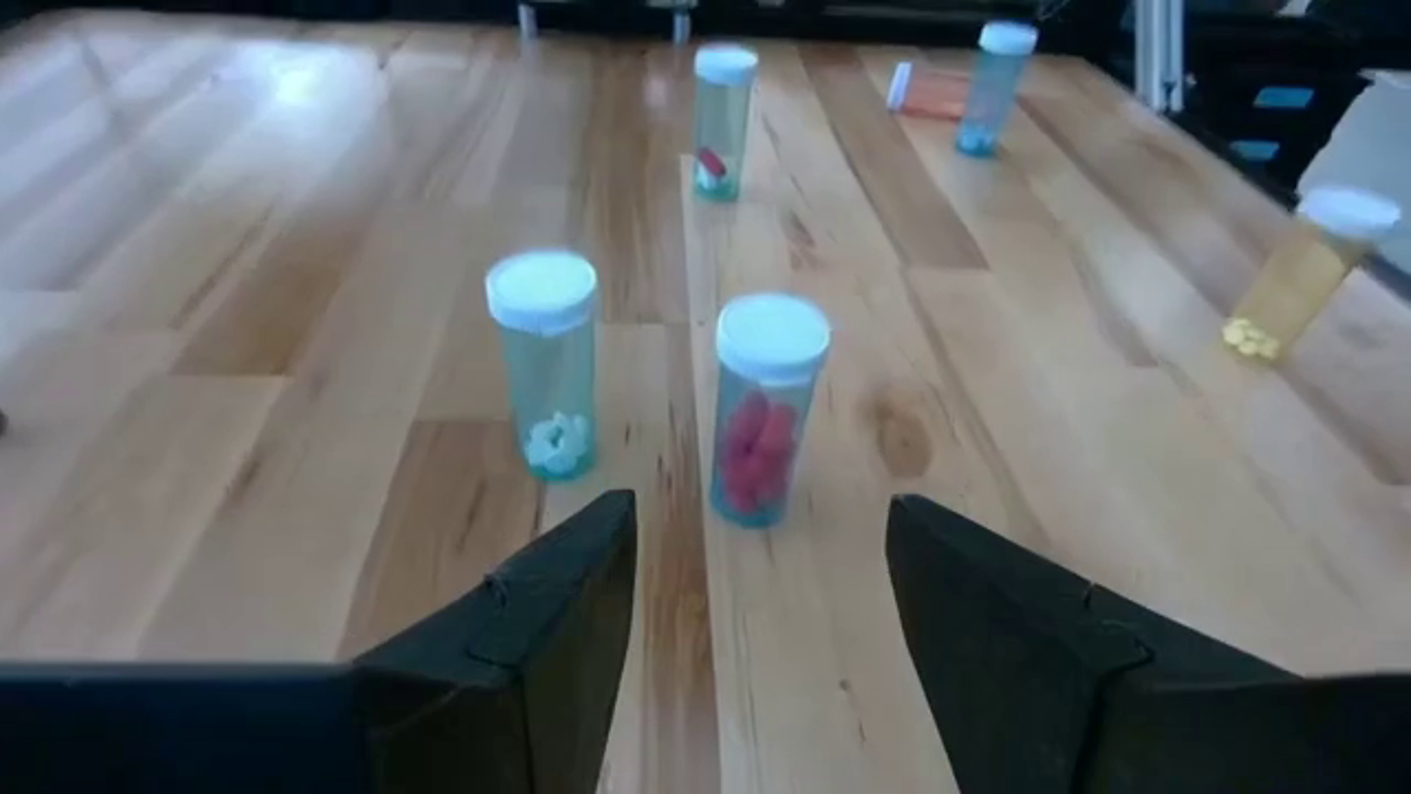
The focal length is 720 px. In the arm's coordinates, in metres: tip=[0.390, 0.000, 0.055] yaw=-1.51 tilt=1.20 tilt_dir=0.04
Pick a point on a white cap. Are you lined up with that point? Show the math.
White cap: pixel (541, 283)
Going straight down, the gripper lands at: (740, 736)
Offset right in the image: about -0.050 m
Offset up in the image: about 0.077 m
Image right, in the arm's axes = (cos(yaw), sin(yaw)) = (cos(-1.51), sin(-1.51)) = (0.061, -0.998)
Image up, in the arm's axes = (-sin(yaw), cos(yaw)) = (0.998, 0.061)
Move = offset right * image right + offset up * image up = -0.050 * (0.061, -0.998) + 0.077 * (0.998, 0.061) = (0.074, 0.055) m
Goal = tip + move = (0.390, 0.000) + (0.074, 0.055) = (0.464, 0.055) m
Length of the move = sqrt(0.074^2 + 0.055^2) = 0.092 m
Lined up (within 0.02 m)? 0.092 >= 0.02, so no
